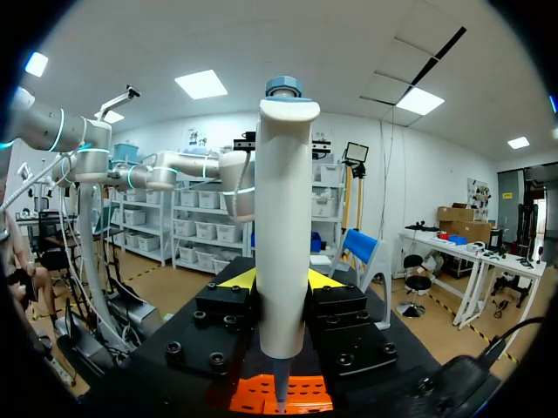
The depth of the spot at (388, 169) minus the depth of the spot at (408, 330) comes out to 231 cm.
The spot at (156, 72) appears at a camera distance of 146 cm.
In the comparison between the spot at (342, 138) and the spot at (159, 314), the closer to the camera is the spot at (159, 314).
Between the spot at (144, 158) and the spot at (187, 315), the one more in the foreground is the spot at (187, 315).
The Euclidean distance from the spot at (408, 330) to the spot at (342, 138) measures 282 cm.
